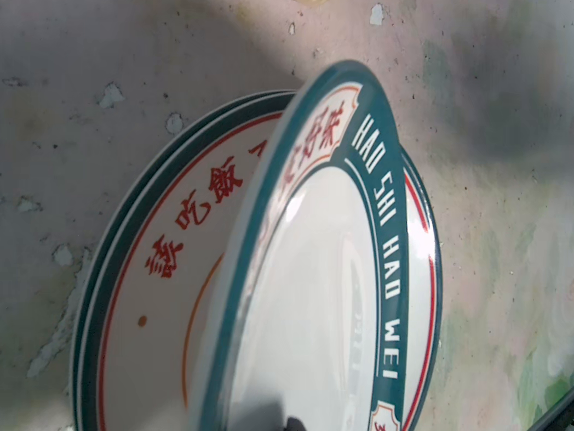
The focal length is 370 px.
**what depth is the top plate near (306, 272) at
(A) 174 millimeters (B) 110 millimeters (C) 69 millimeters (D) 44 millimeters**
(B)

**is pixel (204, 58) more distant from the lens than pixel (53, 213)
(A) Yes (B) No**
(A)

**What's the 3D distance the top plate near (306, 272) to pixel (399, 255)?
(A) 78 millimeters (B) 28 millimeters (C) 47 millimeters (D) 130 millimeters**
(A)

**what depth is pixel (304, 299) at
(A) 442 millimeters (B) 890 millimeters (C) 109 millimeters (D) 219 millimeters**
(C)

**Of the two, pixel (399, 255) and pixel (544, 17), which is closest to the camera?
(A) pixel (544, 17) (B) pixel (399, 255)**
(B)

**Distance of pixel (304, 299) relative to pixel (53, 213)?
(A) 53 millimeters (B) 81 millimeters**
(B)

